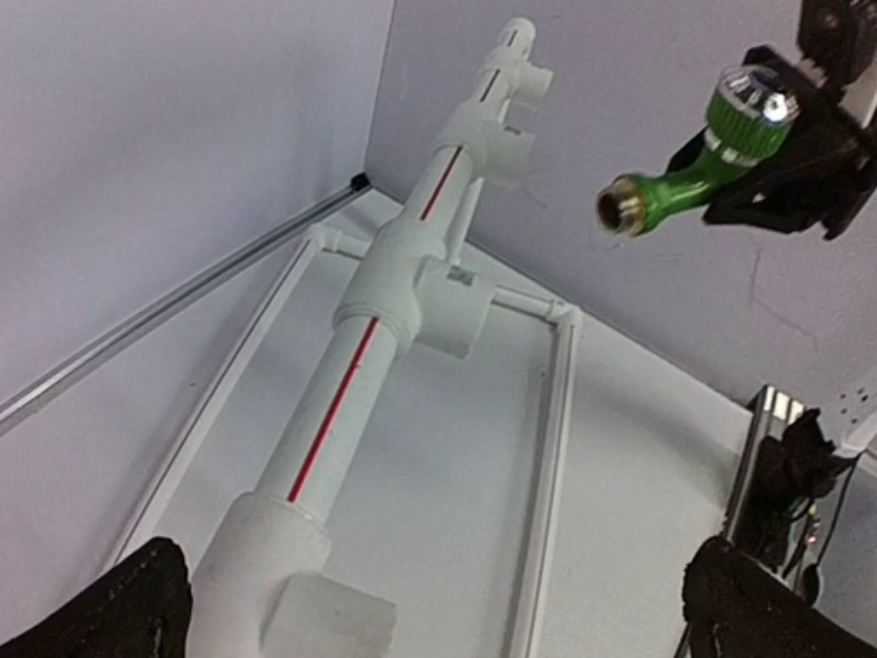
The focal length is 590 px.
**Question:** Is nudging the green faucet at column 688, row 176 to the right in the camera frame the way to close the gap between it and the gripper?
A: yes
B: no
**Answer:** B

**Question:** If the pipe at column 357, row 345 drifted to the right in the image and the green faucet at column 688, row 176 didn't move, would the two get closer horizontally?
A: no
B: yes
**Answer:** B

